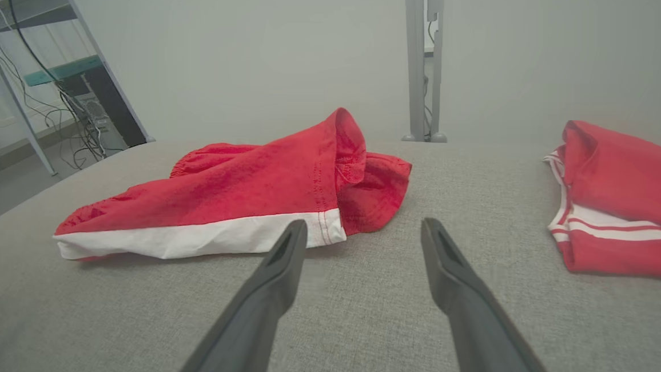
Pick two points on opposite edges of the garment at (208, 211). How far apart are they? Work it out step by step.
Real span ~ 33.0 cm
Edges: (60, 253), (398, 158)
Apparent span = sqrt((398 - 60)**2 + (253 - 158)**2) = 351 px
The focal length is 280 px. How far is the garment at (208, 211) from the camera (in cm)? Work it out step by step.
Depth = focal length * real span / apparent span = 280 * 33.0 / 351 = 26.3 cm
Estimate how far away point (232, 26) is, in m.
0.696
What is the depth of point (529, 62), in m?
0.569
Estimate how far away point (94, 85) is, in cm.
115.5
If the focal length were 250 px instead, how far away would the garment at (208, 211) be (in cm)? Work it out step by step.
Depth = focal length * real span / apparent span = 250 * 33.0 / 351 = 23.5 cm
